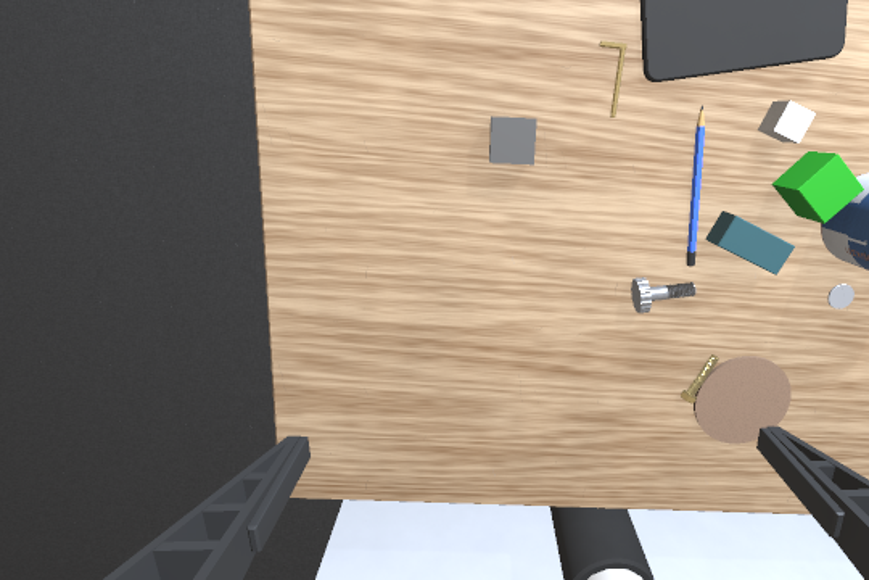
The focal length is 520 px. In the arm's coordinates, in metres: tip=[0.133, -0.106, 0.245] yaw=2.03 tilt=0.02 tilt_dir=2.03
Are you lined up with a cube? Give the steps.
Cube: at (512, 140)
Where the gripper would land: (493, 210)
Error right in the picture ≈ 0.013 m
Error up in the picture ≈ 0.054 m
Picture right, in the arm's axes = (cos(yaw), sin(yaw)) = (cos(2.03), sin(2.03)) = (-0.443, 0.896)
Picture up, in the arm's axes = (-sin(yaw), cos(yaw)) = (-0.896, -0.443)
Move = error right * picture right + error up * picture up = 0.013 * (-0.443, 0.896) + 0.054 * (-0.896, -0.443) = (-0.054, -0.012) m
Goal = tip + move = (0.133, -0.106) + (-0.054, -0.012) = (0.079, -0.118) m
Length of the move = sqrt((-0.054)^2 + (-0.012)^2) = 0.055 m
Lined up (within 0.02 m)? 0.055 >= 0.02, so no
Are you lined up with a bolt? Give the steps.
Bolt: at (647, 294)
Where the gripper would land: (493, 210)
Error right in the picture ≈ 0.121 m
Error up in the picture ≈ -0.063 m
Picture right, in the arm's axes = (cos(yaw), sin(yaw)) = (cos(2.03), sin(2.03)) = (-0.443, 0.896)
Picture up, in the arm's axes = (-sin(yaw), cos(yaw)) = (-0.896, -0.443)
Move = error right * picture right + error up * picture up = 0.121 * (-0.443, 0.896) + (-0.063) * (-0.896, -0.443) = (0.003, 0.136) m
Goal = tip + move = (0.133, -0.106) + (0.003, 0.136) = (0.136, 0.030) m
Length of the move = sqrt(0.003^2 + 0.136^2) = 0.136 m
Lined up (within 0.02 m)? 0.136 >= 0.02, so no
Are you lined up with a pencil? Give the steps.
Pencil: at (696, 189)
Where the gripper would land: (493, 210)
Error right in the picture ≈ 0.160 m
Error up in the picture ≈ 0.016 m
Picture right, in the arm's axes = (cos(yaw), sin(yaw)) = (cos(2.03), sin(2.03)) = (-0.443, 0.896)
Picture up, in the arm's axes = (-sin(yaw), cos(yaw)) = (-0.896, -0.443)
Move = error right * picture right + error up * picture up = 0.160 * (-0.443, 0.896) + 0.016 * (-0.896, -0.443) = (-0.085, 0.136) m
Goal = tip + move = (0.133, -0.106) + (-0.085, 0.136) = (0.048, 0.030) m
Length of the move = sqrt((-0.085)^2 + 0.136^2) = 0.160 m
Lined up (within 0.02 m)? 0.160 >= 0.02, so no
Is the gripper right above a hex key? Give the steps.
Hex key: at (618, 71)
Where the gripper would land: (493, 210)
Error right in the picture ≈ 0.093 m
Error up in the picture ≈ 0.101 m
Picture right, in the arm's axes = (cos(yaw), sin(yaw)) = (cos(2.03), sin(2.03)) = (-0.443, 0.896)
Picture up, in the arm's axes = (-sin(yaw), cos(yaw)) = (-0.896, -0.443)
Move = error right * picture right + error up * picture up = 0.093 * (-0.443, 0.896) + 0.101 * (-0.896, -0.443) = (-0.132, 0.039) m
Goal = tip + move = (0.133, -0.106) + (-0.132, 0.039) = (0.001, -0.067) m
Length of the move = sqrt((-0.132)^2 + 0.039^2) = 0.138 m
Lined up (within 0.02 m)? 0.138 >= 0.02, so no
